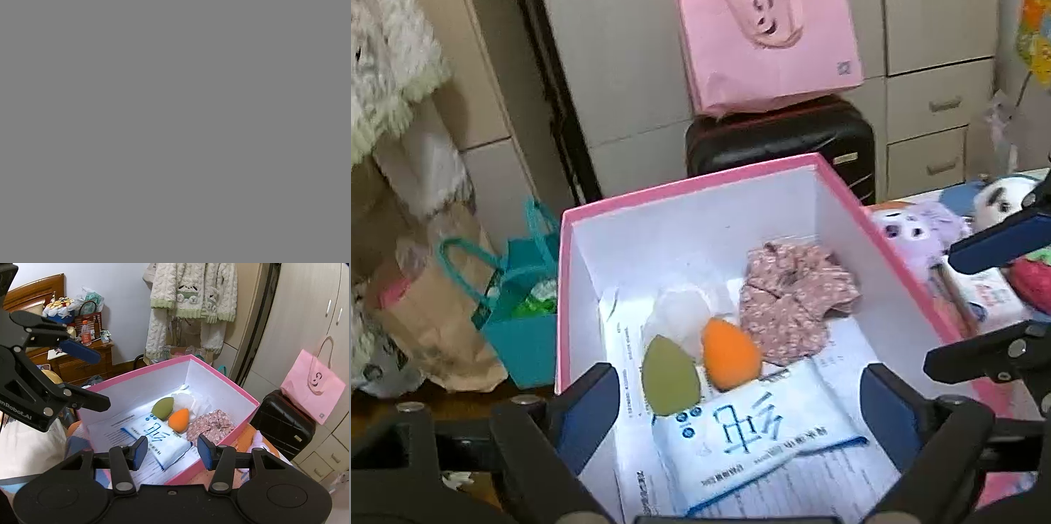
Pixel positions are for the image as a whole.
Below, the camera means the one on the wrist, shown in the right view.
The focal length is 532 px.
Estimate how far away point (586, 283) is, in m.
0.40
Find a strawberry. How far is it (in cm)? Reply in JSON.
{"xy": [1047, 280], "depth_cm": 36.5}
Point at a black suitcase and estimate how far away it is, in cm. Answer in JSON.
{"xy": [777, 143], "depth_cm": 93.3}
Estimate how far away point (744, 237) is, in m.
0.43
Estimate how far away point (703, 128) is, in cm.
100.5
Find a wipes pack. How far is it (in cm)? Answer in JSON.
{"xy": [750, 434], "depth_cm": 31.5}
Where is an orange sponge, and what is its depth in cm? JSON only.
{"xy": [729, 356], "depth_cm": 35.1}
